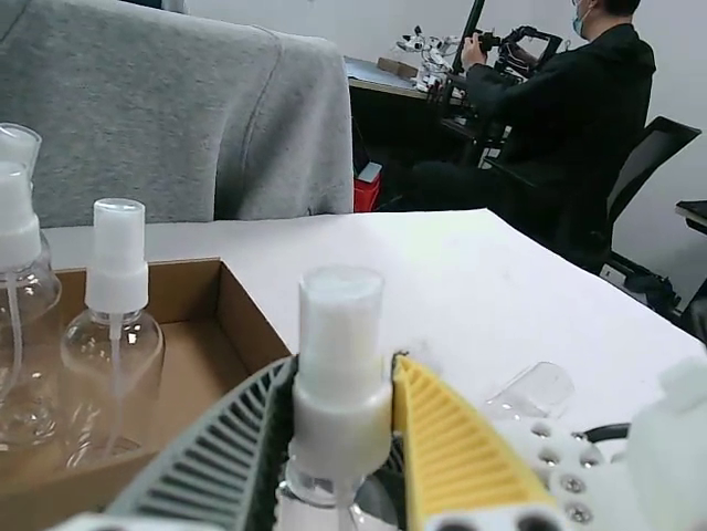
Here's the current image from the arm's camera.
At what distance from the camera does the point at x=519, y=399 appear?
396 mm.
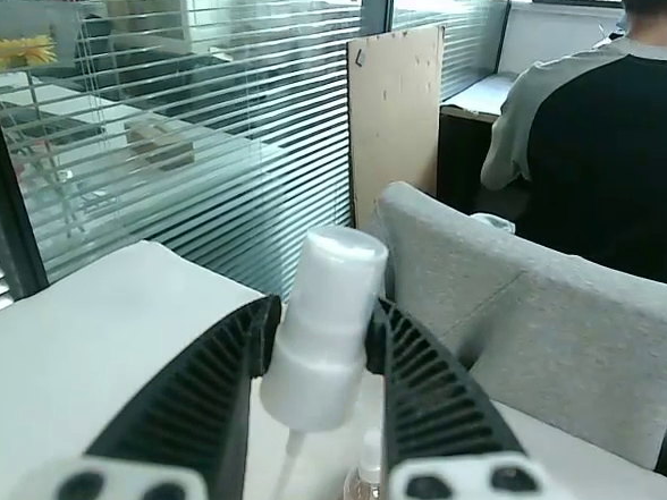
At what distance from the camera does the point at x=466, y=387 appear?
103 mm.
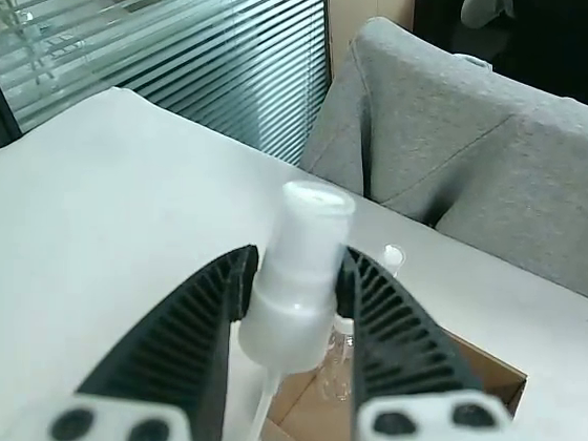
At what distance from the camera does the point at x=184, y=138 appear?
792 mm.
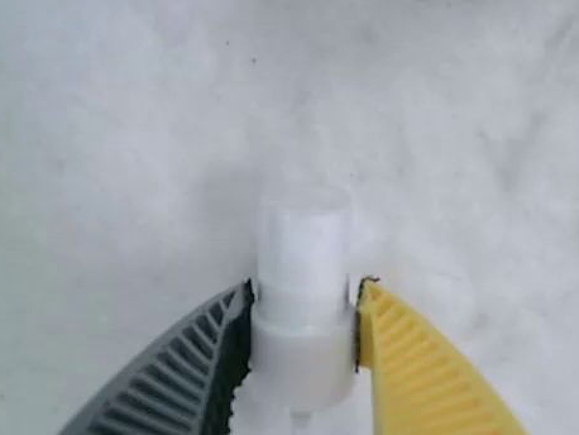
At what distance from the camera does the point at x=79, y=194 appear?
153 mm.
